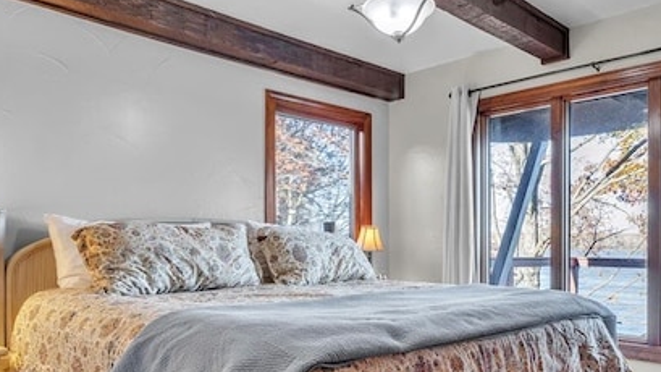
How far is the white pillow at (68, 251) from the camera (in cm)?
275.6
